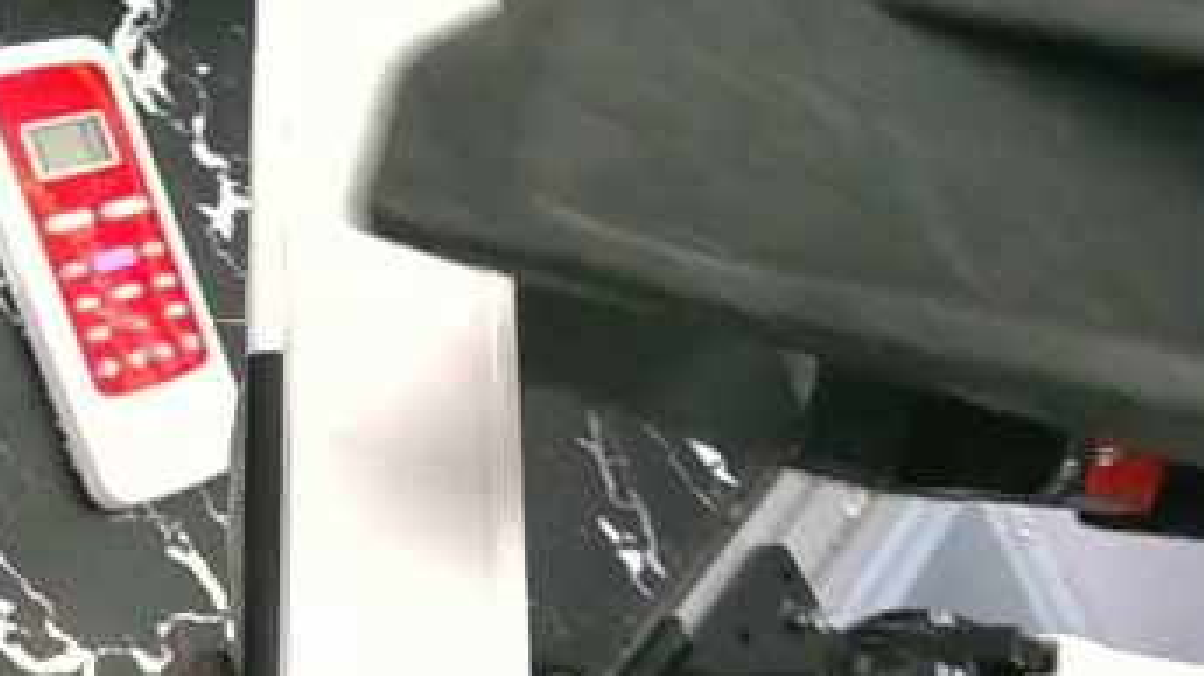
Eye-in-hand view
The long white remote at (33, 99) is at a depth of 0.43 m.
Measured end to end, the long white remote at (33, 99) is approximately 0.14 m.
